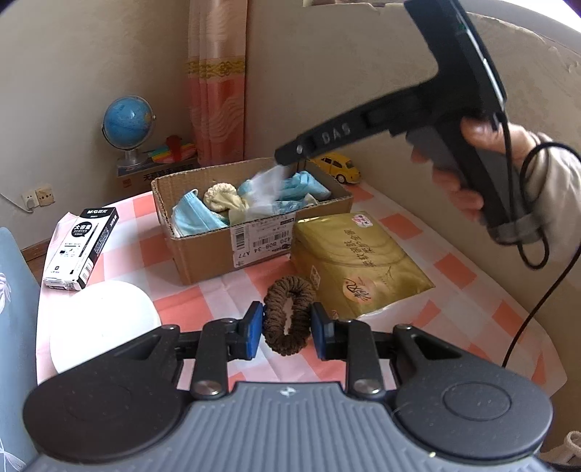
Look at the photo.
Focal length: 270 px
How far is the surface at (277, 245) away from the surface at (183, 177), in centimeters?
15.8 centimeters

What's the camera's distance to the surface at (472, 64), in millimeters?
90 millimeters

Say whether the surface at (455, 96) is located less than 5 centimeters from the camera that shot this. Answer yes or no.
no

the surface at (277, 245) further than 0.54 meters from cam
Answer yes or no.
no

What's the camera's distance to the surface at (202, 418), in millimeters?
48 millimeters

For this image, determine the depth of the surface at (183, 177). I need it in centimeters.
33.6 centimeters

